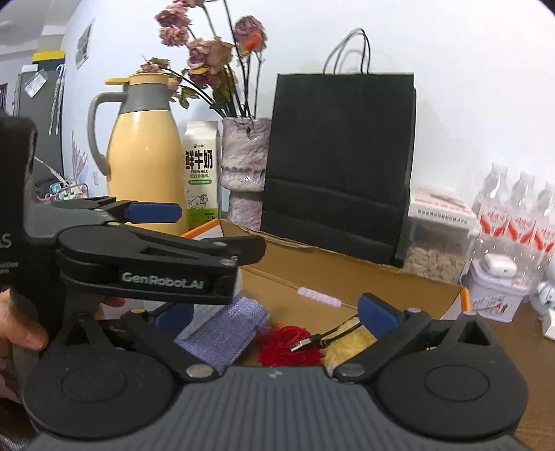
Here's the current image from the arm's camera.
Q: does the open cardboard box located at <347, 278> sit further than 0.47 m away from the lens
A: Nope.
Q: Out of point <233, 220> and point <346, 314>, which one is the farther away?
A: point <233, 220>
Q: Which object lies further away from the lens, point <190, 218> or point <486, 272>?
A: point <190, 218>
